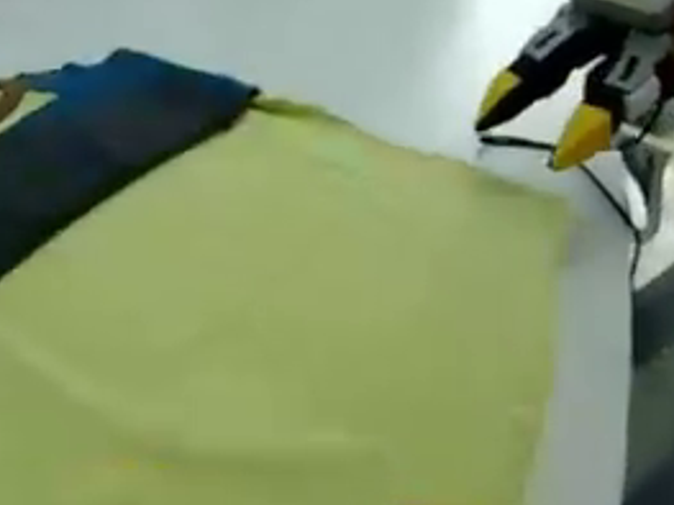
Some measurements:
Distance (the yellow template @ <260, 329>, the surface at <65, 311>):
86 mm
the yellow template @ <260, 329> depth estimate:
231 mm
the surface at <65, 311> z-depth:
213 mm
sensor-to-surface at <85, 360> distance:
199 mm
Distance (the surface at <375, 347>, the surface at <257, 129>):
195 mm
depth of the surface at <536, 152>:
441 mm
